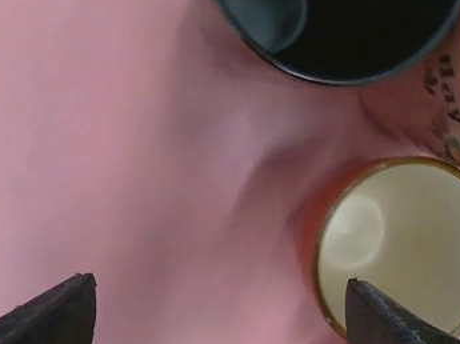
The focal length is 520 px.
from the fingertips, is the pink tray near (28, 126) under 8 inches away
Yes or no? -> Yes.
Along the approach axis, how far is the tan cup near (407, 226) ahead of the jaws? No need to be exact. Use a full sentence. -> The tan cup near (407, 226) lies ahead of the gripper tips, along the gripper axis, by 2 inches.
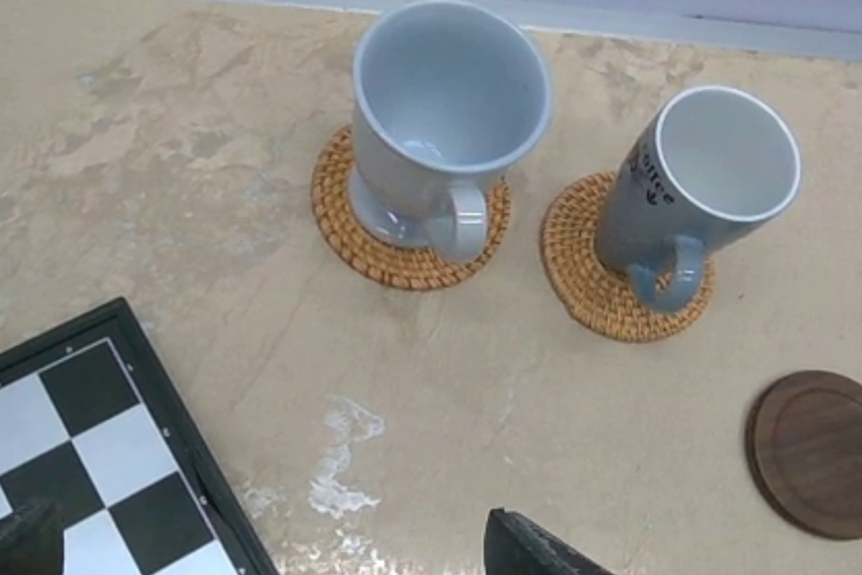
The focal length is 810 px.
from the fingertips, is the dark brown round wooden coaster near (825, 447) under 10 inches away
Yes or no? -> No.
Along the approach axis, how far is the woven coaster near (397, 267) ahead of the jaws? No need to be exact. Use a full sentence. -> The woven coaster near (397, 267) lies ahead of the gripper tips, along the gripper axis, by 10 inches.
